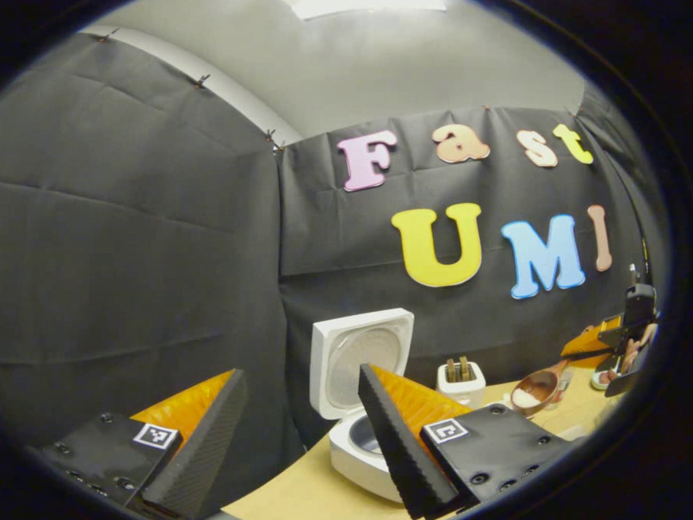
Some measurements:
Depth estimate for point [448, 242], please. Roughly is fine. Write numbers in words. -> Thirty-six inches.
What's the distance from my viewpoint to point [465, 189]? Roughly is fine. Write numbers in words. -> Thirty-six inches.
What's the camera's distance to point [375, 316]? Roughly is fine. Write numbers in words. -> Nineteen inches.
